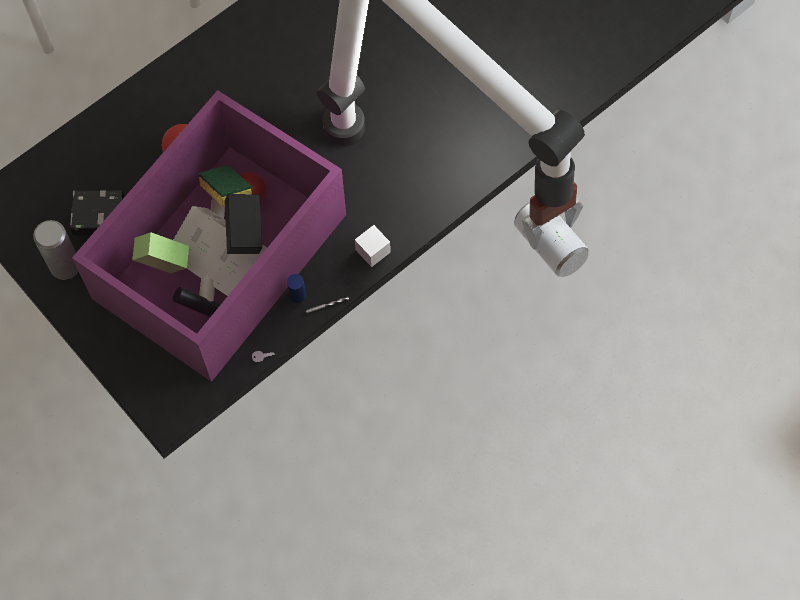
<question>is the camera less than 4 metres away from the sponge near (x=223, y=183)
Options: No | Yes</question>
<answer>Yes</answer>
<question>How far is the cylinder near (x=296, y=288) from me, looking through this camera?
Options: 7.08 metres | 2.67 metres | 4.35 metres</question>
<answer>2.67 metres</answer>
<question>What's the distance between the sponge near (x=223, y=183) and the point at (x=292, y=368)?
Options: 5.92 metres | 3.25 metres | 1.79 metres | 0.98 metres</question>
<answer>0.98 metres</answer>
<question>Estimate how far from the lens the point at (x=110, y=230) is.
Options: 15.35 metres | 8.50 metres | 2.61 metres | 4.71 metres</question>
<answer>2.61 metres</answer>
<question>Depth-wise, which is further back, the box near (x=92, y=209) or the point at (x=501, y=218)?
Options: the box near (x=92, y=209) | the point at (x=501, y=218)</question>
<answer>the point at (x=501, y=218)</answer>
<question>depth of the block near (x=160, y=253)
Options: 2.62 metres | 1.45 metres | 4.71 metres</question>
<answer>2.62 metres</answer>
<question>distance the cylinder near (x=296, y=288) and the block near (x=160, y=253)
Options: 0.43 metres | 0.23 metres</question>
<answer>0.23 metres</answer>
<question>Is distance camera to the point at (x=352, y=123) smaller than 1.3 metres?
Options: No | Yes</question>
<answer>No</answer>
